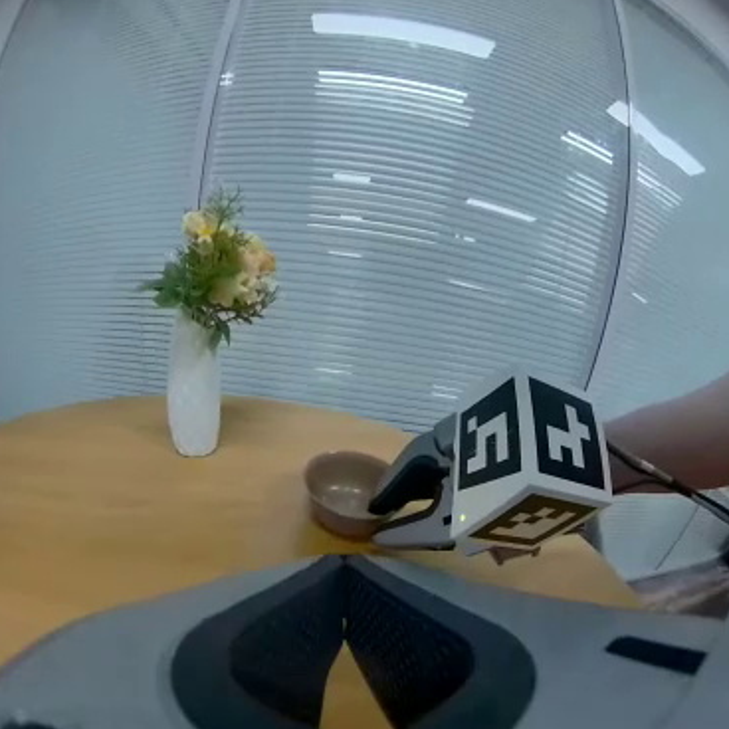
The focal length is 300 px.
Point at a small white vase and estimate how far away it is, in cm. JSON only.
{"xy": [195, 365], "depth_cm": 35.4}
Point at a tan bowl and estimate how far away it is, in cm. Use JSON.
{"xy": [341, 480], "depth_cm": 34.8}
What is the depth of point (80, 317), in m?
0.698
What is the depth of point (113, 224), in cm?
60.4
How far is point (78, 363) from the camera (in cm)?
75.0
